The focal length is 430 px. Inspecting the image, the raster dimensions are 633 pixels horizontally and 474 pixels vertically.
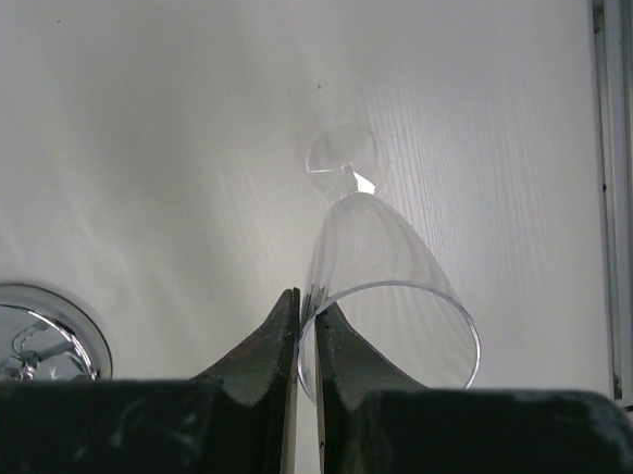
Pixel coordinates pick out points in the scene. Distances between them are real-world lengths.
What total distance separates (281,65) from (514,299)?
27.5cm

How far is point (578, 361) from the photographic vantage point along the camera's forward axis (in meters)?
0.39

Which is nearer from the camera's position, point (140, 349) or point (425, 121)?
point (425, 121)

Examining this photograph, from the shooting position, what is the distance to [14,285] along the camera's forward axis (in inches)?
14.43

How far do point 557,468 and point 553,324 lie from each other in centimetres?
40.5

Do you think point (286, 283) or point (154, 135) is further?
point (286, 283)

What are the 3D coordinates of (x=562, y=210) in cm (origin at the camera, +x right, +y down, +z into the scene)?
(20.1, -2.2, 34.4)

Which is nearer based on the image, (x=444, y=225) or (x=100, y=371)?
(x=444, y=225)

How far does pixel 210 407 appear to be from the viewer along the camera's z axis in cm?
3.2

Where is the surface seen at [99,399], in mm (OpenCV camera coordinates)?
(-17, 13, 33)

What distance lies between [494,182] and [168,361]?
32.5 cm

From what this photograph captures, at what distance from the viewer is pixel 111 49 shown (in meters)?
0.31

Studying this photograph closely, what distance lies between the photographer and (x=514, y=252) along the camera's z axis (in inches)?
14.00

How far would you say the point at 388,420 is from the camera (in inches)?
1.26

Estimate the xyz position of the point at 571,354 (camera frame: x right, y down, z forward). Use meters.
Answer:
(0.236, 0.109, 0.389)

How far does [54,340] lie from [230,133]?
0.23 metres

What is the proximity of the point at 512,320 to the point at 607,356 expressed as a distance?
0.10m

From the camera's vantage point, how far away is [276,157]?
330 mm

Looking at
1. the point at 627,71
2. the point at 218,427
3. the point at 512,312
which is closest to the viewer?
the point at 218,427

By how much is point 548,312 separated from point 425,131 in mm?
199

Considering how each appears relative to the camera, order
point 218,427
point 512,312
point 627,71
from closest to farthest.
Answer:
point 218,427 < point 627,71 < point 512,312

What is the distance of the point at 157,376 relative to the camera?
39.7cm

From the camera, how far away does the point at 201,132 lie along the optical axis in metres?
0.33
